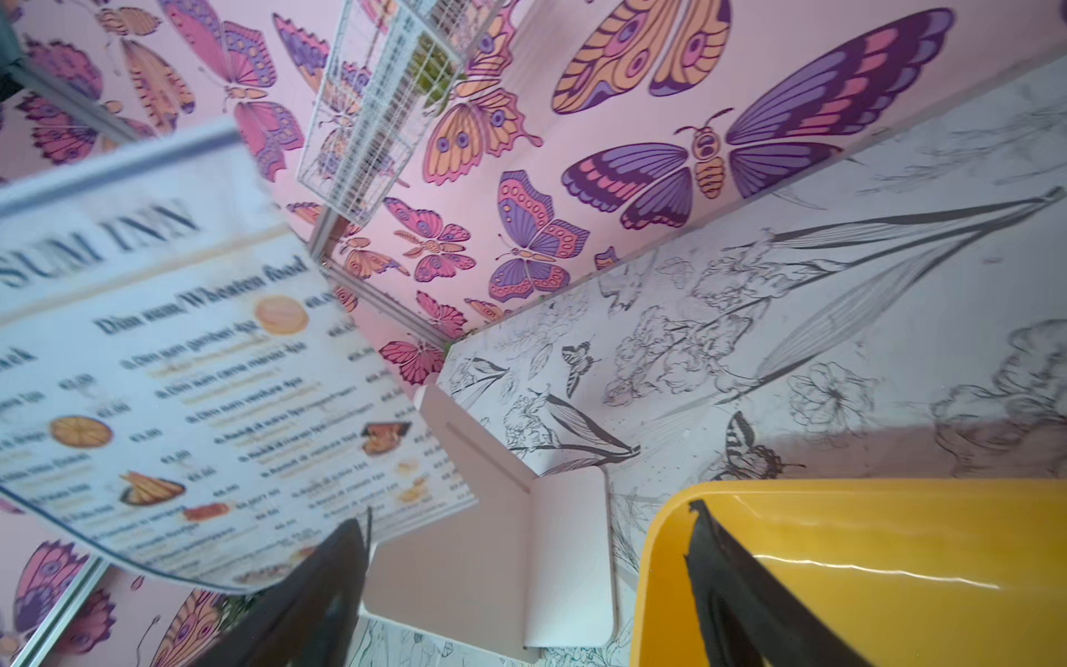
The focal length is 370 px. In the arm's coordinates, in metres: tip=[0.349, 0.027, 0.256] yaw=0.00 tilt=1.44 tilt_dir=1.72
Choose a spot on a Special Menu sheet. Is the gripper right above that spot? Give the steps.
Special Menu sheet: at (209, 420)
Going straight down, the gripper lands: below the picture
Error right in the picture ≈ -0.075 m
Error up in the picture ≈ 0.037 m
Picture right, in the arm's axes = (cos(yaw), sin(yaw)) = (cos(0.00), sin(0.00)) = (1.000, 0.000)
Picture up, in the arm's axes = (-sin(yaw), cos(yaw)) = (0.000, 1.000)
Move = error right · picture right + error up · picture up = -0.075 · (1.000, 0.000) + 0.037 · (0.000, 1.000) = (-0.075, 0.037) m
New position = tip + move = (0.349, 0.027) + (-0.075, 0.037) = (0.274, 0.064) m
Distance to move = √((-0.075)² + 0.037²) = 0.084 m
Lined up (within 0.02 m)? 0.084 ≥ 0.02, so no
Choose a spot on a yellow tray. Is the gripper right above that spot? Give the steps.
Yellow tray: at (928, 566)
Going straight down, the gripper lands: below the picture
Error right in the picture ≈ 0.059 m
Error up in the picture ≈ 0.044 m
Picture right, in the arm's axes = (cos(yaw), sin(yaw)) = (cos(0.00), sin(0.00)) = (1.000, 0.000)
Picture up, in the arm's axes = (-sin(yaw), cos(yaw)) = (0.000, 1.000)
Move = error right · picture right + error up · picture up = 0.059 · (1.000, 0.000) + 0.044 · (0.000, 1.000) = (0.059, 0.044) m
New position = tip + move = (0.349, 0.027) + (0.059, 0.044) = (0.408, 0.071) m
Distance to move = √(0.059² + 0.044²) = 0.074 m
Lined up (within 0.02 m)? 0.074 ≥ 0.02, so no
